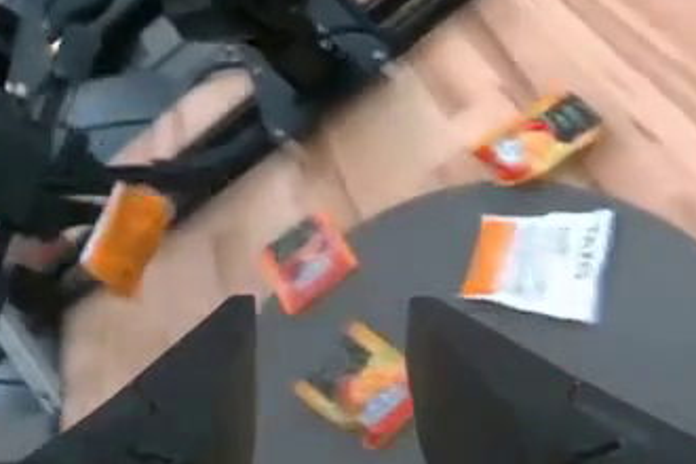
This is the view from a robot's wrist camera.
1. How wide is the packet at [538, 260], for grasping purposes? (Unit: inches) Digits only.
3
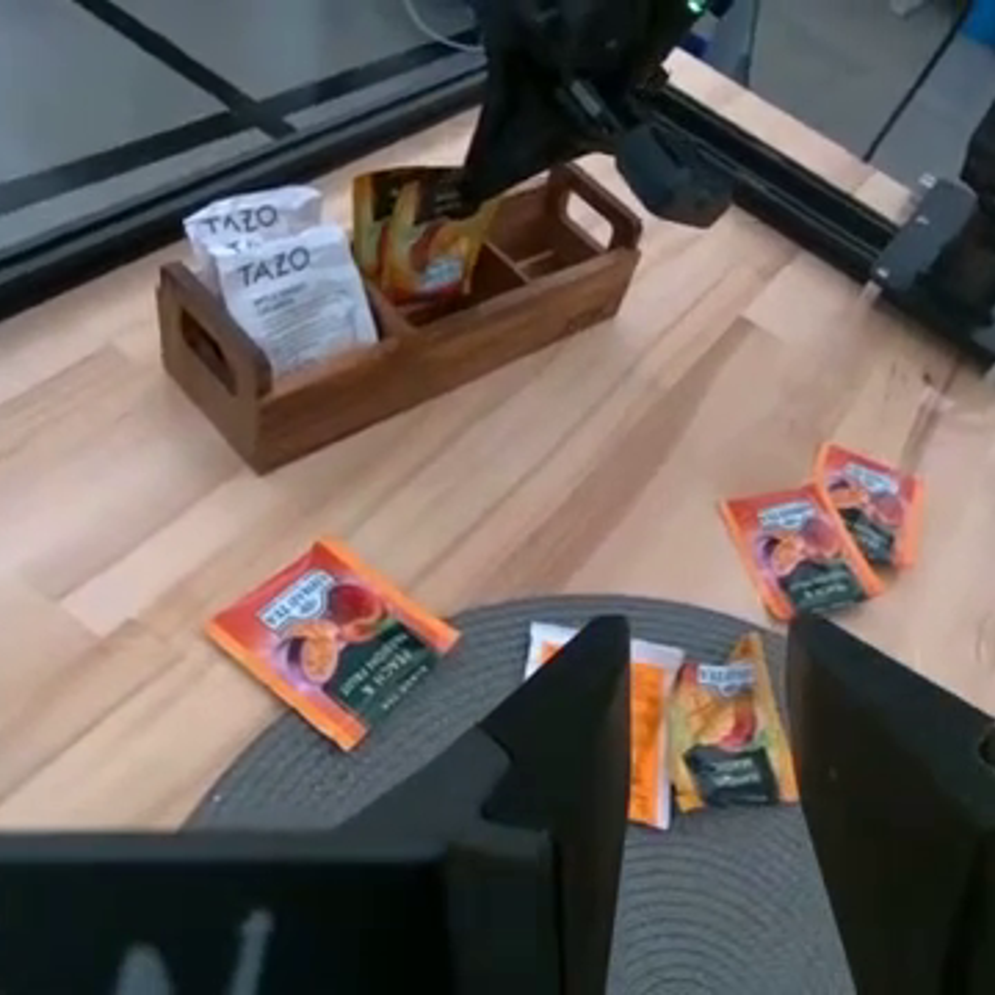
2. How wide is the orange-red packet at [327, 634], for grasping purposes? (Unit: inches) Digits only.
3
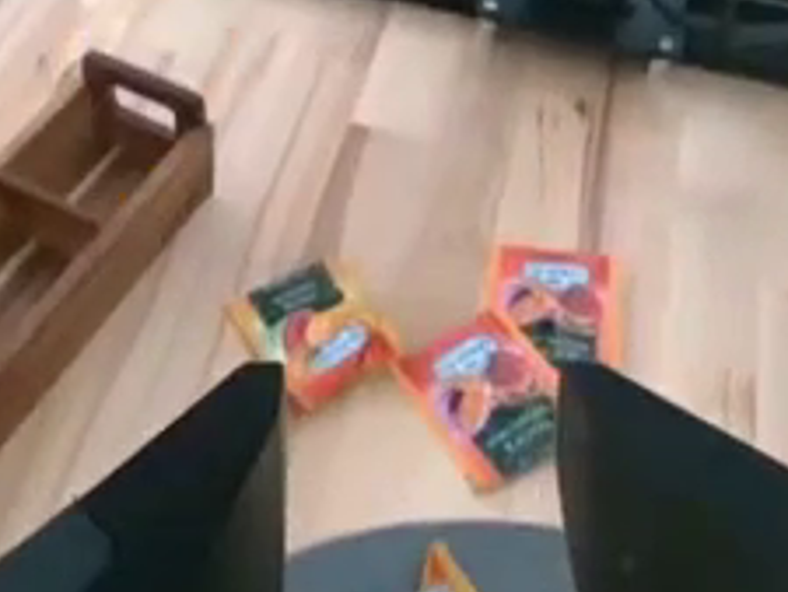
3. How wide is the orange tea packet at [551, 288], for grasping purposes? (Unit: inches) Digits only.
3
